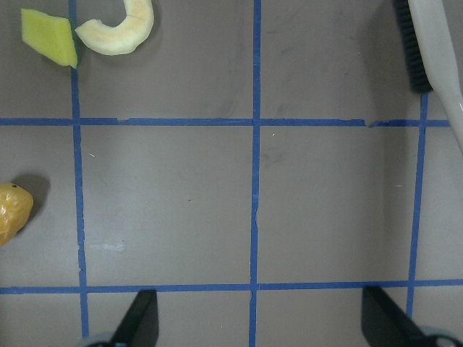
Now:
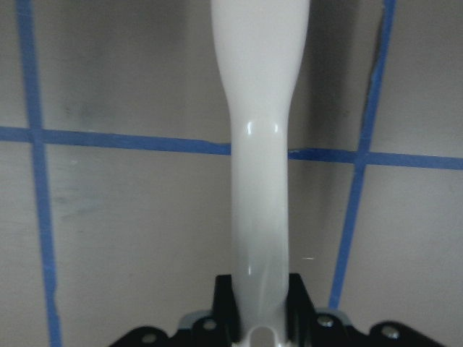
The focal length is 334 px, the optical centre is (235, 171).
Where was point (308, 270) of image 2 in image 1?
[398, 195]
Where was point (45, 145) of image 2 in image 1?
[260, 126]
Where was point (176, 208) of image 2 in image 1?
[323, 158]
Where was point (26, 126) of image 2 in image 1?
[252, 117]
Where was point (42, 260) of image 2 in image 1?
[252, 191]
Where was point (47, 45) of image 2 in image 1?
[264, 78]
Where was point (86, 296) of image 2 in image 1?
[274, 213]
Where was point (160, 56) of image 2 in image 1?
[316, 79]
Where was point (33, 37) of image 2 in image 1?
[258, 74]
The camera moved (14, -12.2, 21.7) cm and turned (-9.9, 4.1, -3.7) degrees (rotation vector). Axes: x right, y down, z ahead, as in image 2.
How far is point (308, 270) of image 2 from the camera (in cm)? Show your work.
Same point in image 1: (398, 195)
Lens distortion: small
Without the rotation = (398, 195) rotated by (9.9, -4.1, 3.7) degrees = (369, 147)
Disparity in y = 147 − 270 = -123 px
Pixels from centre = 147 − 171 = -24 px
Depth = (focal length × move down − pixels from centre × move ahead) ÷ disparity = (334 × (-12.2) − (-24) × 21.7) ÷ (-123) = (-4074.8 − (-520.8)) ÷ (-123) = -3554 ÷ (-123) = 28.9 cm
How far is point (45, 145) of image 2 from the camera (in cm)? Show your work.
Same point in image 1: (260, 126)
Lens distortion: small
Without the rotation = (260, 126) rotated by (9.9, -4.1, 3.7) degrees = (241, 67)
Disparity in x = 241 − 45 = 196 px
Pixels from centre = 241 − 235 = 6 px
Depth = (focal length × move right − pixels from centre × move ahead) ÷ disparity = (334 × 14 − 6 × 21.7) ÷ 196 = (4676 − 130.2) ÷ 196 = 4545.8 ÷ 196 = 23.2 cm
